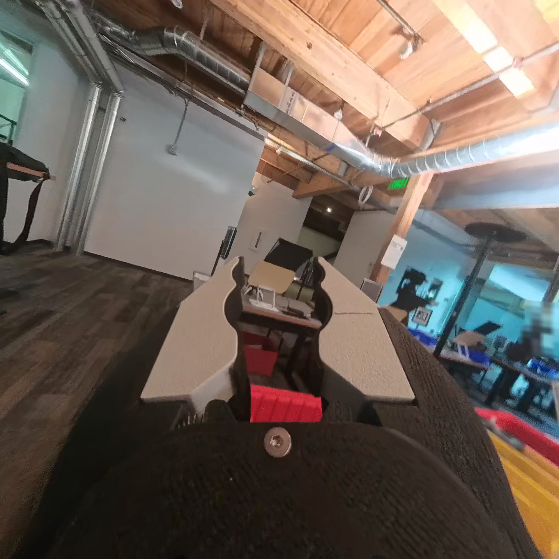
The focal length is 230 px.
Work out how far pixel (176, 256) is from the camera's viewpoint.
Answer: Depth: 425.3 centimeters.
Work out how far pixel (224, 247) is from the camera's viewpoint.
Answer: Depth: 221.8 centimeters.
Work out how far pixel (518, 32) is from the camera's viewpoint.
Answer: Depth: 171.8 centimeters.
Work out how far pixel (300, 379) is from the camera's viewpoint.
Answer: Depth: 242.7 centimeters.
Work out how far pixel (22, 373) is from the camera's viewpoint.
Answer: Depth: 132.1 centimeters.
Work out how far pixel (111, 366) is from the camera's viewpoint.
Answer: Depth: 162.1 centimeters.
